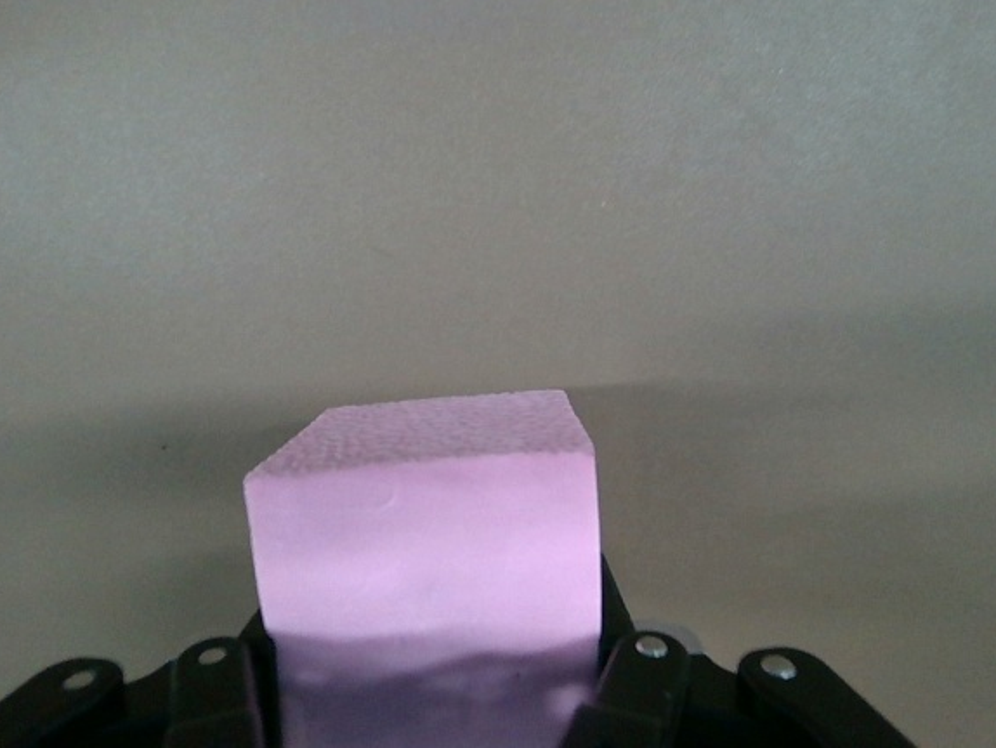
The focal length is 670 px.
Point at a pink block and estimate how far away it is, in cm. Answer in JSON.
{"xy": [427, 530], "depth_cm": 11.1}
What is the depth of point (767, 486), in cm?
21.3
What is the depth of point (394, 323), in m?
0.214
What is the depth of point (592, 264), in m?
0.209
